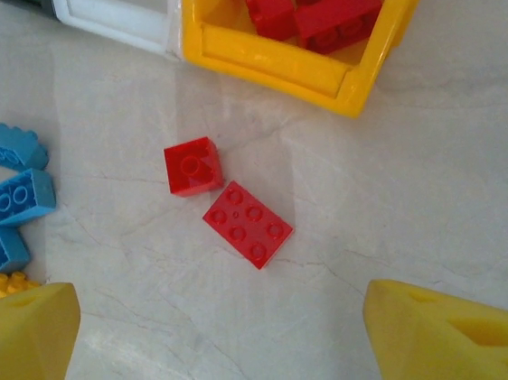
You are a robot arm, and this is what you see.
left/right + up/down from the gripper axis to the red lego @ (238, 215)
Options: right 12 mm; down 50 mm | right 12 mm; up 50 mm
right 12 mm; down 50 mm
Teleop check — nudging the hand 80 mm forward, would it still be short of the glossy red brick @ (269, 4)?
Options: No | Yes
Yes
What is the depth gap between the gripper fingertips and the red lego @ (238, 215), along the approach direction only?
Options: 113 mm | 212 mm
113 mm
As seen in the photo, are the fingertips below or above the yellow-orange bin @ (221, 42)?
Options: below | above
below
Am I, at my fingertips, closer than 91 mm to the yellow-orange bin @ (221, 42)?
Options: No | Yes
No
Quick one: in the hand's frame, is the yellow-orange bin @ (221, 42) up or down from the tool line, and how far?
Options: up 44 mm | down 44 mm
up 44 mm
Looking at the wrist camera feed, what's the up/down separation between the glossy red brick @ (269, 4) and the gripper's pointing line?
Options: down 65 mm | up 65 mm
up 65 mm
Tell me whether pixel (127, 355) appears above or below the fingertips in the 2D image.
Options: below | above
below
